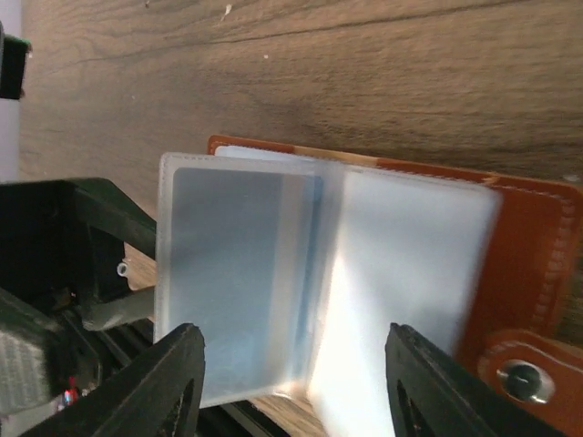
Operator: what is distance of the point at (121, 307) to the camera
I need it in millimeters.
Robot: Approximately 140 millimeters
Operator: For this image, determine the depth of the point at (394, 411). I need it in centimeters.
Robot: Approximately 9.0 centimeters
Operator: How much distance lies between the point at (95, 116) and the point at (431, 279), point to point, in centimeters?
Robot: Approximately 31.1 centimeters
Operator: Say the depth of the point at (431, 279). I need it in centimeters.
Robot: Approximately 9.9 centimeters
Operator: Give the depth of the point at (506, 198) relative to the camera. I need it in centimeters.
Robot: Approximately 9.6 centimeters
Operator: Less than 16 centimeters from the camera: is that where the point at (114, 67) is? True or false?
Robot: False
